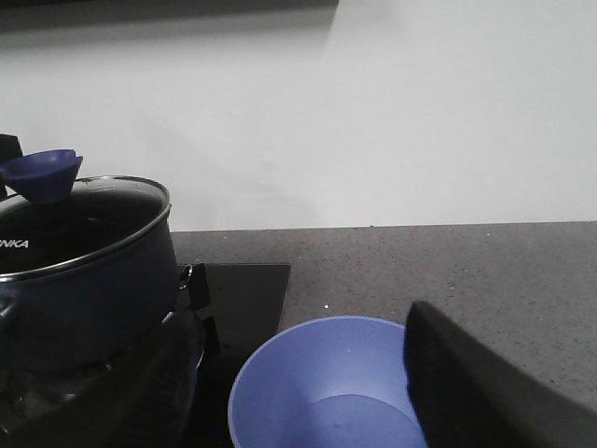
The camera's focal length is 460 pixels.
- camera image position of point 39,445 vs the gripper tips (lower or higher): Lower
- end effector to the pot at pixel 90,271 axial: 17 cm
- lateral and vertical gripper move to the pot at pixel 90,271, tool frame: Left by 14 cm, down by 7 cm
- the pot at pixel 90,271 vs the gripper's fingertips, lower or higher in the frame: Higher
